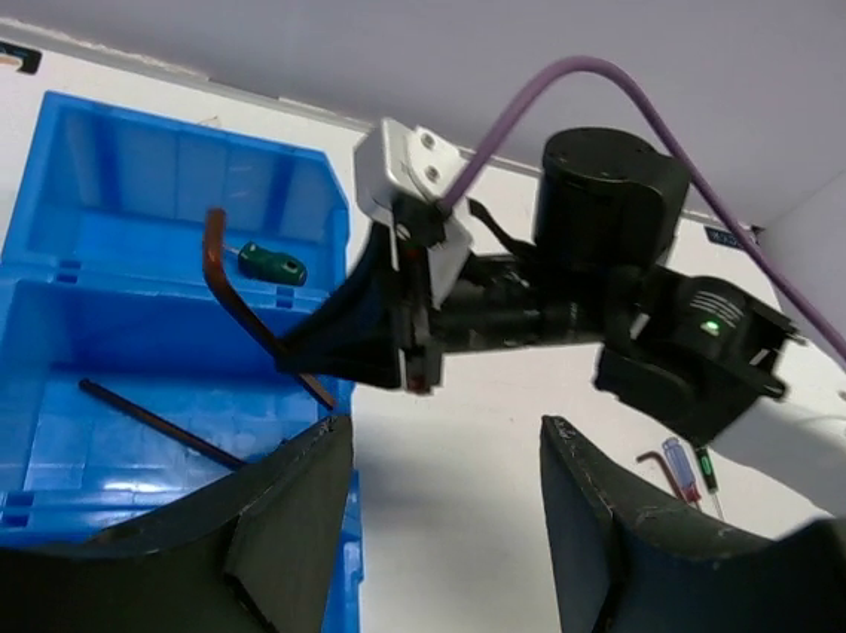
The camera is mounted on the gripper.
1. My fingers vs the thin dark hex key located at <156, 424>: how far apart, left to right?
23.3 centimetres to the left, roughly.
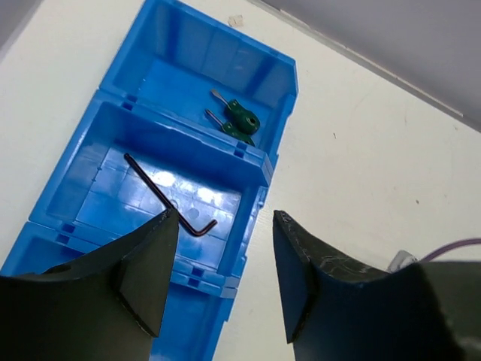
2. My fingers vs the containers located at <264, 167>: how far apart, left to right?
4.1 centimetres to the right, roughly.
